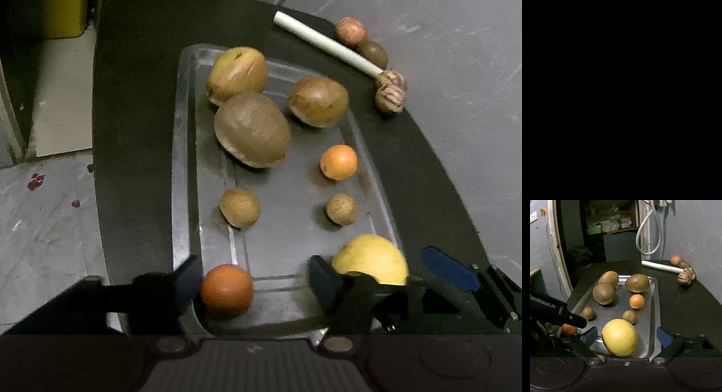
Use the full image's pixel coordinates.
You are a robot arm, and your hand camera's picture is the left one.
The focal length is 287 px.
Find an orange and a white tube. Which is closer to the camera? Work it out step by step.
Orange: pixel (227, 290), depth ≈ 14.8 cm
White tube: pixel (327, 43), depth ≈ 40.3 cm
Depths: 14.8 < 40.3
Closer: orange
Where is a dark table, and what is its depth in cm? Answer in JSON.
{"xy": [129, 118], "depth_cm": 22.0}
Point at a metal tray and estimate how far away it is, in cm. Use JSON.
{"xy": [185, 172], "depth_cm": 19.5}
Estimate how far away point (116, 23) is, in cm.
27.9
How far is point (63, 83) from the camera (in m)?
1.022
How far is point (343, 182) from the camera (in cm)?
27.4
